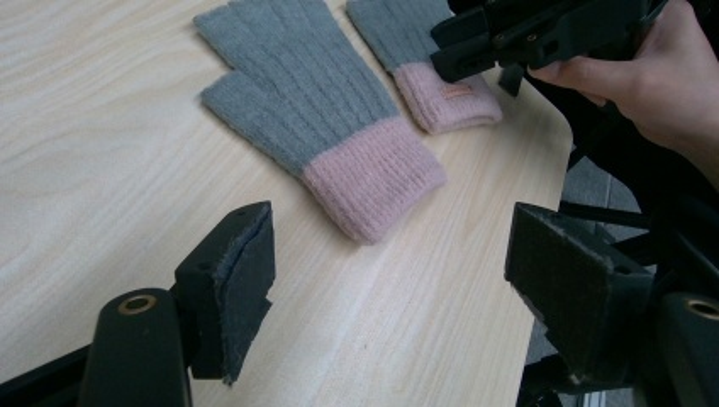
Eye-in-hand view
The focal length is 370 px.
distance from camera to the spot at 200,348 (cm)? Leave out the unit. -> 7.1
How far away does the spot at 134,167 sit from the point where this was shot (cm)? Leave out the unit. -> 16.1
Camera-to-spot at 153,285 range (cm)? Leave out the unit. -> 14.7
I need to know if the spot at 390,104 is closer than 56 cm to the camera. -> Yes.
